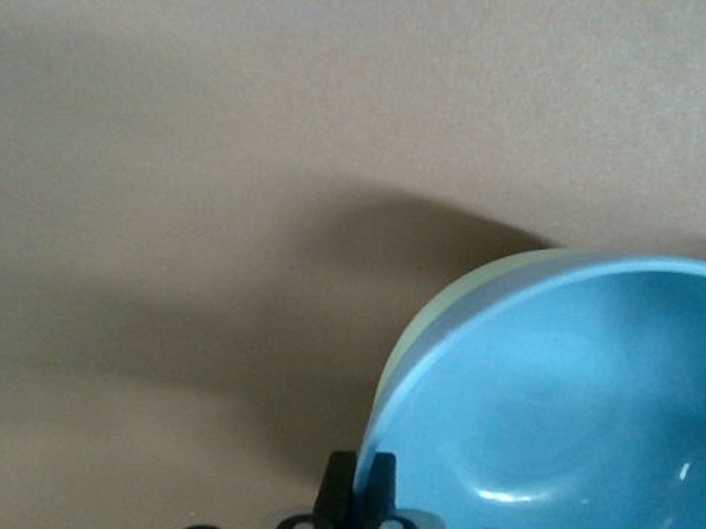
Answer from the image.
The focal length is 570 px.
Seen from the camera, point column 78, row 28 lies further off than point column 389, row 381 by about 5.4 centimeters.
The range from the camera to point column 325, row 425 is 23.5 centimeters.
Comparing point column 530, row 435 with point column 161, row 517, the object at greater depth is point column 161, row 517.
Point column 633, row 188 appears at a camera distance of 20.9 centimeters.
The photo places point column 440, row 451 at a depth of 18.0 centimeters.
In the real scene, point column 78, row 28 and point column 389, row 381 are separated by 14.8 centimeters, point to point.
